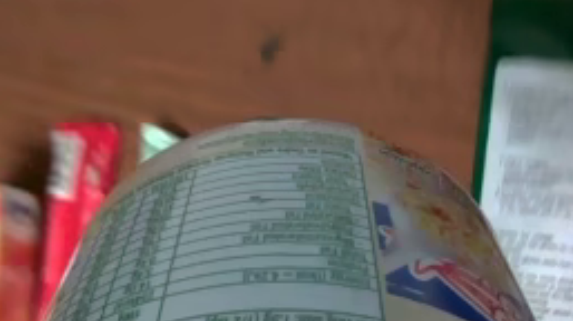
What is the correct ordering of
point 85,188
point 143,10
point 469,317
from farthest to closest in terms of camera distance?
point 143,10 → point 85,188 → point 469,317

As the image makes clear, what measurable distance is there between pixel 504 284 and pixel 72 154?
0.304 metres

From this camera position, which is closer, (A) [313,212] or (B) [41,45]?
(A) [313,212]

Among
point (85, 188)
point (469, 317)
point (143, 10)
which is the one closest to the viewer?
point (469, 317)

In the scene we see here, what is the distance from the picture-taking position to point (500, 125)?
33.5cm

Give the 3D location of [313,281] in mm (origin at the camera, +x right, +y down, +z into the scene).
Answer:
(3, 13, 74)

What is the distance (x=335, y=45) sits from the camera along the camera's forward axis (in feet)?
1.188

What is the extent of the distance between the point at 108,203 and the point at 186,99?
0.267 metres

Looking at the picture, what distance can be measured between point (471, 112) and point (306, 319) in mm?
292

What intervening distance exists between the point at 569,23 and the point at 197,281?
1.022 feet

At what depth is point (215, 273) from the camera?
0.249ft

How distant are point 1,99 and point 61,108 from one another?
3.5cm

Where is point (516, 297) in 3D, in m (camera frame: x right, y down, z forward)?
(0.029, 0.017, 0.090)

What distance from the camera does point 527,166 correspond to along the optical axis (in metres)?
0.327

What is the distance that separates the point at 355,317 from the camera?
0.071 metres

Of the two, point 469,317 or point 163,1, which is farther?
point 163,1

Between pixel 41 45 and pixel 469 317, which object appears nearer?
pixel 469 317

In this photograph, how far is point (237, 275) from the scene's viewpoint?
7.5 centimetres

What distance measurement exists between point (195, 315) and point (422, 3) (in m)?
0.311

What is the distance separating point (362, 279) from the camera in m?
0.075

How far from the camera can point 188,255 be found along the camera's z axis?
3.14 inches

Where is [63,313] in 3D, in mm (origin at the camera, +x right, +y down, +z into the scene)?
(-27, 18, 85)

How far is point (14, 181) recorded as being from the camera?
1.226ft
